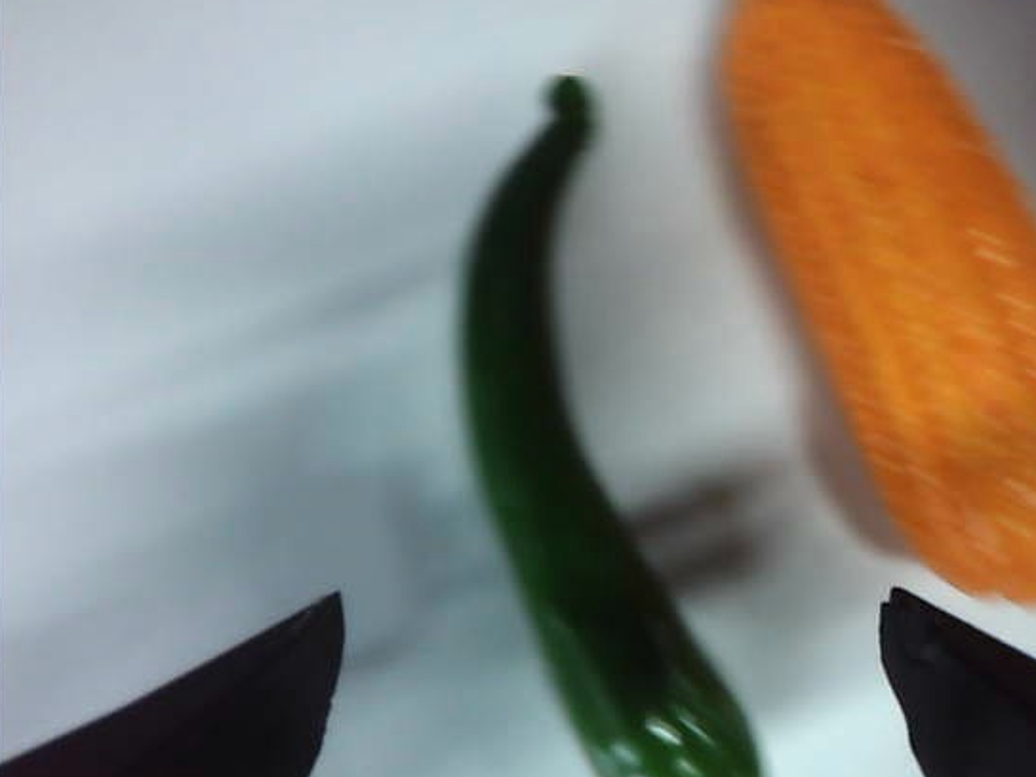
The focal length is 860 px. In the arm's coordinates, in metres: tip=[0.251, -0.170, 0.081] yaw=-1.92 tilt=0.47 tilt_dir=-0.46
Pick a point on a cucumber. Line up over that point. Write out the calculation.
Cucumber: pixel (581, 541)
Where the gripper would land: (608, 611)
Offset right in the picture: about -0.004 m
Offset up in the picture: about 0.012 m
Picture right, in the arm's axes = (cos(yaw), sin(yaw)) = (cos(-1.92), sin(-1.92)) = (-0.342, -0.940)
Picture up, in the arm's axes = (-sin(yaw), cos(yaw)) = (0.940, -0.342)
Move = offset right * picture right + offset up * picture up = -0.004 * (-0.342, -0.940) + 0.012 * (0.940, -0.342) = (0.013, 0.000) m
New position = tip + move = (0.251, -0.170) + (0.013, 0.000) = (0.264, -0.170) m
Length of the move = sqrt(0.013^2 + 0.000^2) = 0.013 m
Lined up to begin with (within 0.02 m)? 0.013 < 0.02, so yes
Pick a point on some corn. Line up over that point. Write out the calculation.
Corn: pixel (934, 315)
Where the gripper would land: (608, 611)
Offset right in the picture: about 0.059 m
Offset up in the picture: about 0.052 m
Picture right, in the arm's axes = (cos(yaw), sin(yaw)) = (cos(-1.92), sin(-1.92)) = (-0.342, -0.940)
Picture up, in the arm's axes = (-sin(yaw), cos(yaw)) = (0.940, -0.342)
Move = offset right * picture right + offset up * picture up = 0.059 * (-0.342, -0.940) + 0.052 * (0.940, -0.342) = (0.029, -0.073) m
New position = tip + move = (0.251, -0.170) + (0.029, -0.073) = (0.280, -0.243) m
Length of the move = sqrt(0.029^2 + (-0.073)^2) = 0.079 m
Lined up to begin with (within 0.02 m)? 0.079 >= 0.02, so no
